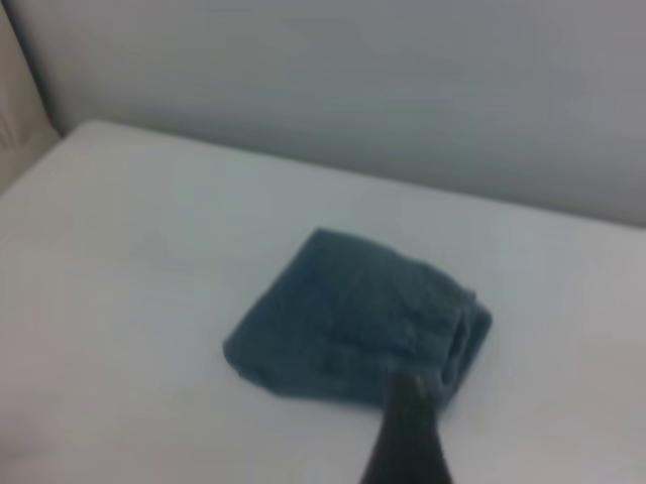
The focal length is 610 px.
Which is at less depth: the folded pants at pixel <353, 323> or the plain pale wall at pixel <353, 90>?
the folded pants

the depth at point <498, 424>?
0.650 m

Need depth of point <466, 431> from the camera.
0.649 m

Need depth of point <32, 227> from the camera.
0.928 m

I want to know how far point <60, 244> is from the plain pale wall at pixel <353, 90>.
0.489 m

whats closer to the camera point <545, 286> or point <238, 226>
point <545, 286>

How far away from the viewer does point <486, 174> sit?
0.941 m

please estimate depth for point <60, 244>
0.896 m

